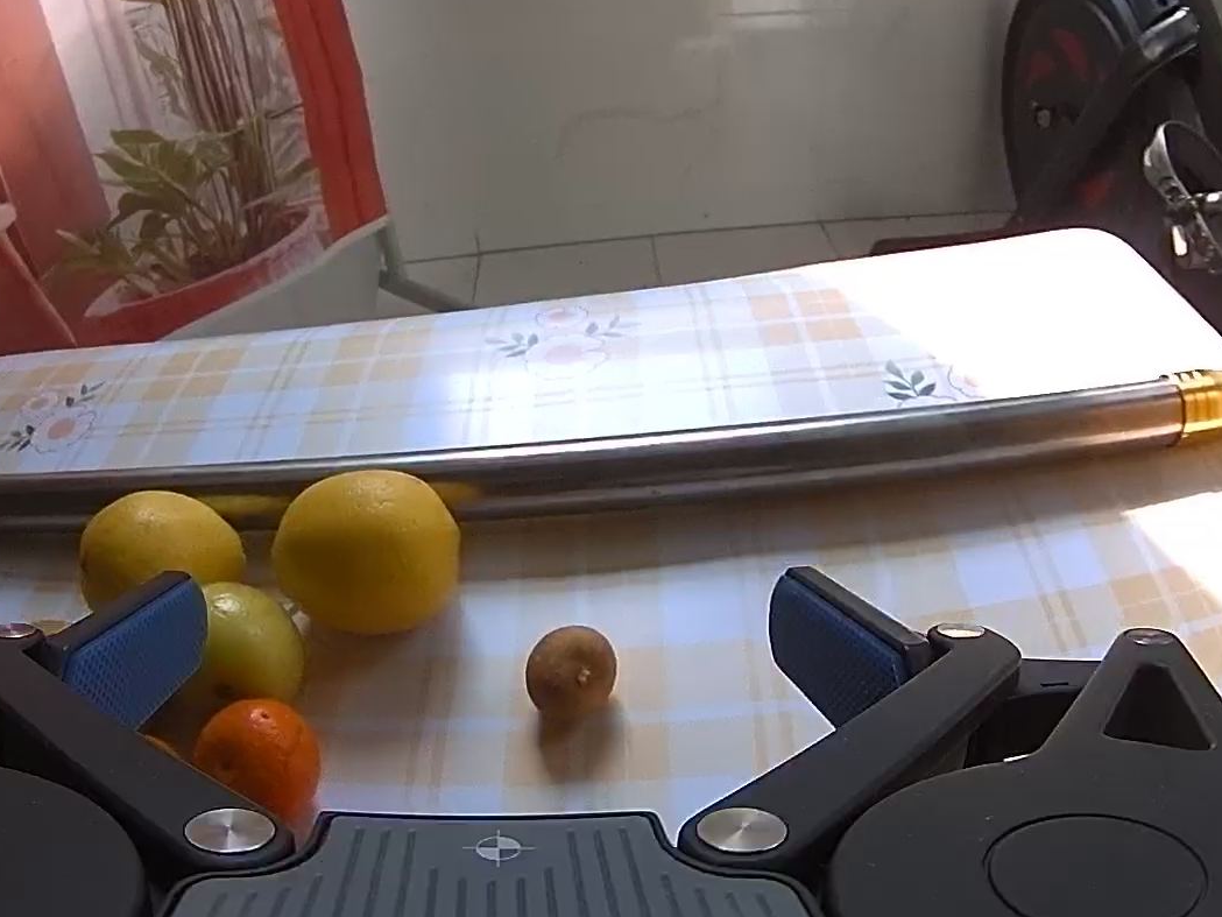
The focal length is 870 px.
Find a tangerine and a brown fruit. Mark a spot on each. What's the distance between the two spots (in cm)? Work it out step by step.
Tangerine: at (259, 748), depth ≈ 22.2 cm
Brown fruit: at (570, 664), depth ≈ 24.1 cm
Offset across the image ≈ 9.0 cm
Depth offset = 24.1 - 22.2 = 1.9 cm
Straight-line distance = √(offset across the image² + depth offset²) = √(9.0² + 1.9²) = 9.2 cm
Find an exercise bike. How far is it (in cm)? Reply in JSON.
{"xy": [1125, 112], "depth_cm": 79.1}
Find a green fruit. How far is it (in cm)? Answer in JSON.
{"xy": [252, 648], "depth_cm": 25.0}
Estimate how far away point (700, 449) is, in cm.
30.1
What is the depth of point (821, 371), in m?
0.365
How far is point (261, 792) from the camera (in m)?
0.219
